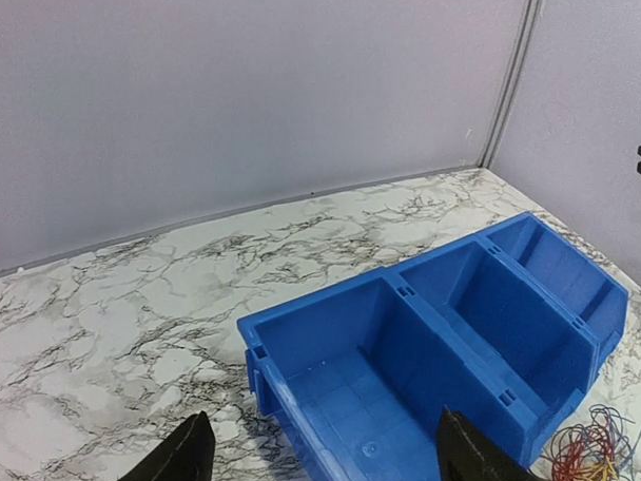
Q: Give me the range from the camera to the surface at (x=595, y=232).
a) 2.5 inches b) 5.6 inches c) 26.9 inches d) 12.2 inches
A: c
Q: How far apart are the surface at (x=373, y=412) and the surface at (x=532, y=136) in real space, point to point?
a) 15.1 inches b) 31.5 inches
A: b
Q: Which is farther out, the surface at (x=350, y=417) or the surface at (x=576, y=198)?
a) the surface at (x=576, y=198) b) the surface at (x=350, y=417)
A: a
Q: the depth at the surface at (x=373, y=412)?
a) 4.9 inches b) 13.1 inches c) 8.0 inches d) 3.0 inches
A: b
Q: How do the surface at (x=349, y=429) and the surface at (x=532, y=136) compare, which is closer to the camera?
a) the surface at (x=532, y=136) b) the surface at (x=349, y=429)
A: b
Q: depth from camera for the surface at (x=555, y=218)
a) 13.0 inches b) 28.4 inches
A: b
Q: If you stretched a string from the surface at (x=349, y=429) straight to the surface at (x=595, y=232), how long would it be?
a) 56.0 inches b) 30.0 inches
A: b
